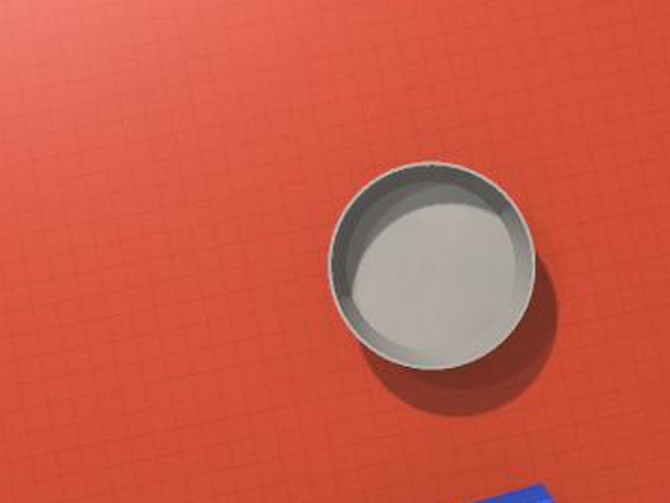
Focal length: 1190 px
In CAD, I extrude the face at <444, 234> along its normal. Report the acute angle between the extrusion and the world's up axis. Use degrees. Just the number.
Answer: 0
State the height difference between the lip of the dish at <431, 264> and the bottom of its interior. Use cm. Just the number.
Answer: 1.6
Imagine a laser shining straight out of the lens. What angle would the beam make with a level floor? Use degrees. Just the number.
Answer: 86
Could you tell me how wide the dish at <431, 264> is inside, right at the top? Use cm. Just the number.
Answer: 6.9
